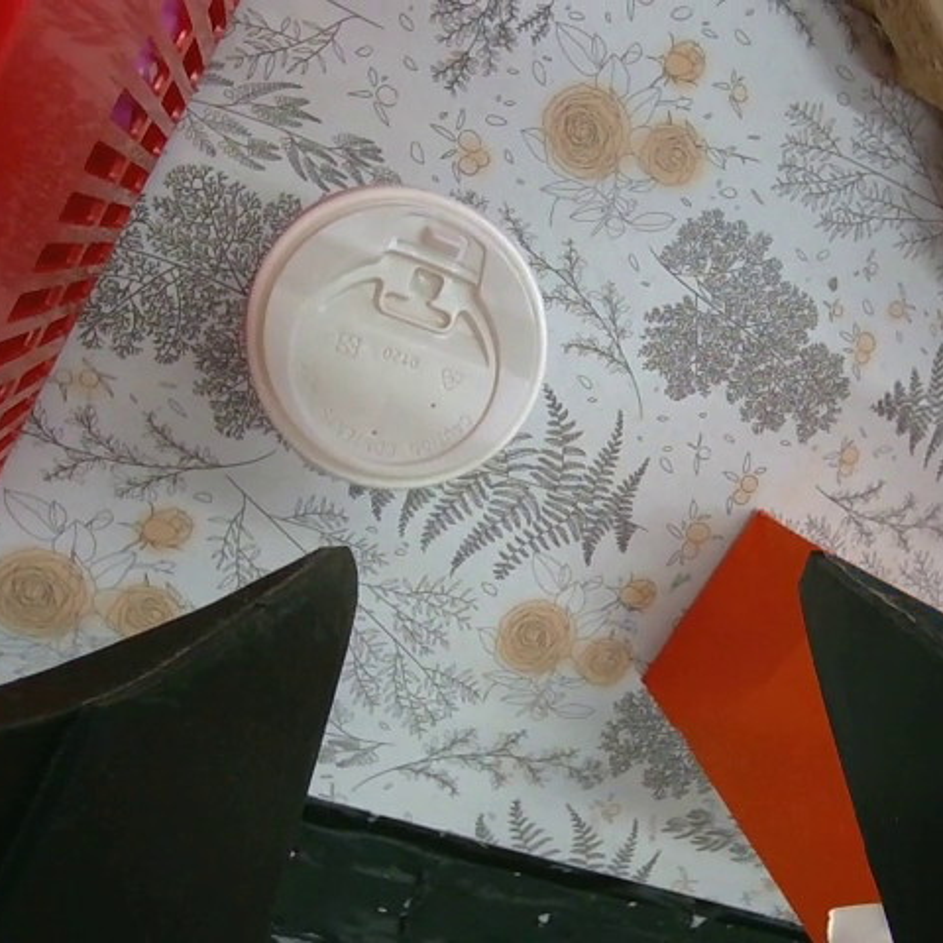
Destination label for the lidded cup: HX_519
Input: need width of the takeout coffee at column 395, row 334
Output: 3.3 in
Input: What's the distance from my viewpoint to the takeout coffee at column 395, row 334?
Output: 8.8 in
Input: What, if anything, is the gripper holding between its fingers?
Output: Nothing
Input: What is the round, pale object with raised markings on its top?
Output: It is a disposable cup with a plastic lid, seen from above.
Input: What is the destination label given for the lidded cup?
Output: HX_519
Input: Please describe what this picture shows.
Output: The picture shows a lidded disposable cup on a surface with a floral and fern pattern, with a red slotted plastic container at the upper left, a flat orange-red item at the lower right, and two dark gripper fingers in the foreground.
